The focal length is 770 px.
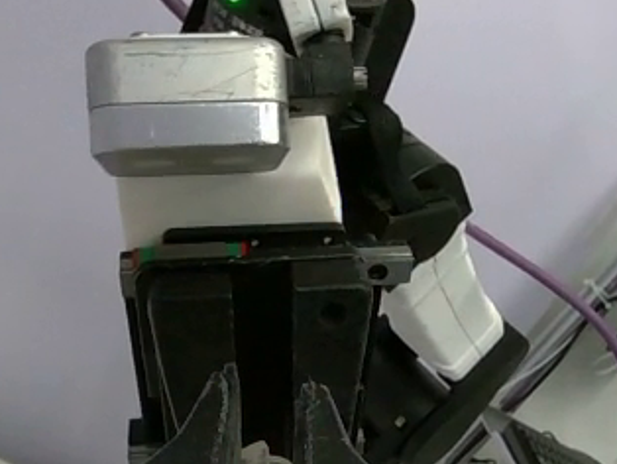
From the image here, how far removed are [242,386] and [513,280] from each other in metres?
0.789

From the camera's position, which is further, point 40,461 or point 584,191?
point 584,191

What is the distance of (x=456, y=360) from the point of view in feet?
1.647

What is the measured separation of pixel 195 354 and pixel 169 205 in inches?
1.57

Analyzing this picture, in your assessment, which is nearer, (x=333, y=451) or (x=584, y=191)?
(x=333, y=451)

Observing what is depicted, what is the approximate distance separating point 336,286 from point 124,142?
66mm

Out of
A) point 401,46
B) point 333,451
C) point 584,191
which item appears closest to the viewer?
point 333,451

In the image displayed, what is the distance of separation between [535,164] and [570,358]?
1.060 feet

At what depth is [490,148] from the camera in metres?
0.899

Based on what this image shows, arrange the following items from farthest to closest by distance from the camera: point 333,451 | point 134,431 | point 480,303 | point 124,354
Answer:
point 124,354, point 480,303, point 134,431, point 333,451

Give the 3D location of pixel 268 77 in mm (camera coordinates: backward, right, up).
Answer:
(-165, -8, 32)

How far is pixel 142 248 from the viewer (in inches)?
8.09

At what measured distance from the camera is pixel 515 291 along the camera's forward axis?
964 millimetres

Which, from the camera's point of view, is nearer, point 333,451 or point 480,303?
point 333,451

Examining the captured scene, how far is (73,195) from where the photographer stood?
2.626ft

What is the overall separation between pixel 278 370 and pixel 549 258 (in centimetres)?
80.8

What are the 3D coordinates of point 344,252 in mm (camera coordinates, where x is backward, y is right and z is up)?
(-205, 10, -6)

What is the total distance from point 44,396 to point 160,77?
77.3 cm

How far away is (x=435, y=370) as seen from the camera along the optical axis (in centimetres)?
52.2

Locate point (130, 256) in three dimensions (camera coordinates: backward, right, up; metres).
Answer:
(-0.208, -0.048, -0.007)

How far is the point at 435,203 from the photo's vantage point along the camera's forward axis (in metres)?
0.333

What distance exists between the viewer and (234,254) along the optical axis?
20.4 centimetres

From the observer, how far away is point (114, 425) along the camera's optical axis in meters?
0.882
